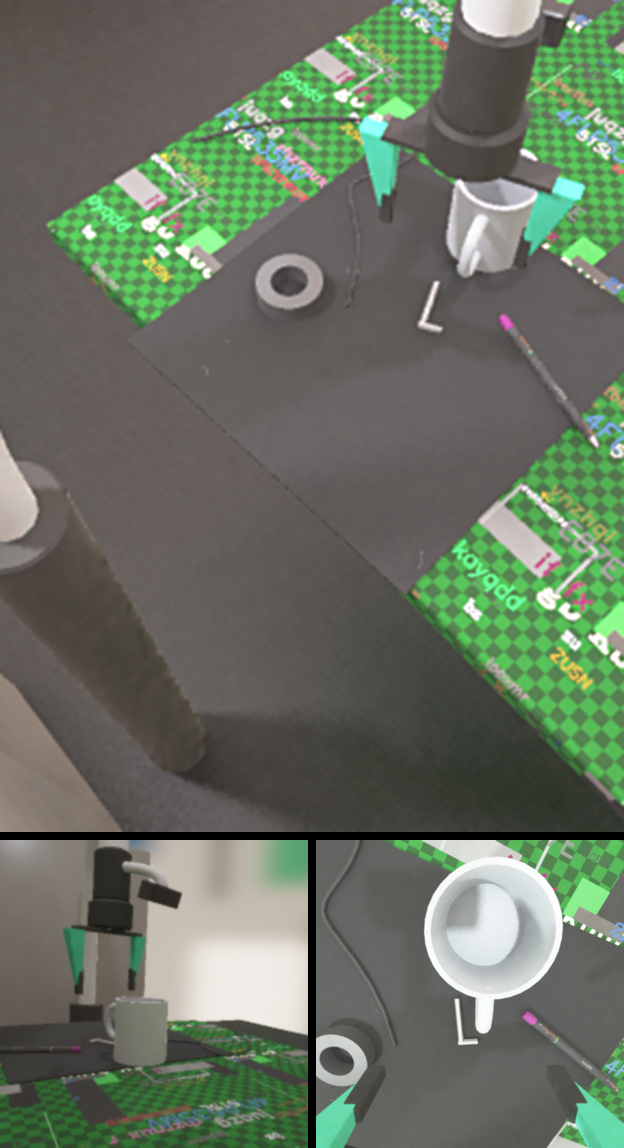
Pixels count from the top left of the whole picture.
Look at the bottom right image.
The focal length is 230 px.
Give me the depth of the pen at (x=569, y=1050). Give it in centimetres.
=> 22.5 cm
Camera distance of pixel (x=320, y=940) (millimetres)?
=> 201 mm
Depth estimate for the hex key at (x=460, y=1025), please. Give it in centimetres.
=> 22.1 cm
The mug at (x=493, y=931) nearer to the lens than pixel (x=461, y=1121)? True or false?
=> true
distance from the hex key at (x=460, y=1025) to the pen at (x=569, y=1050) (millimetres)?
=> 107 mm
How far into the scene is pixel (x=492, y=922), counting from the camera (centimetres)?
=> 19.1 cm
